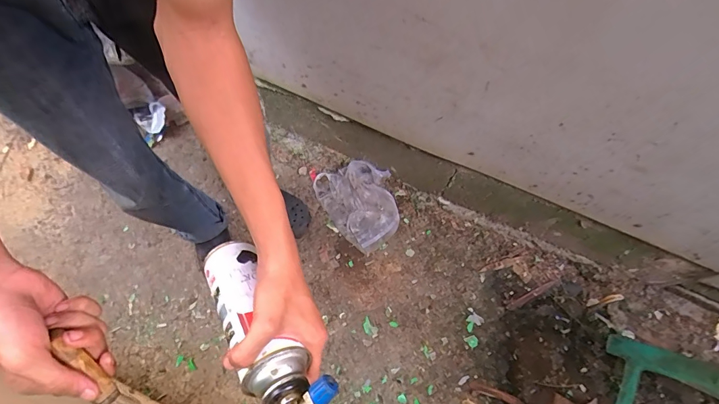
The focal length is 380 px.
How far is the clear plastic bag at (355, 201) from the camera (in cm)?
109.6
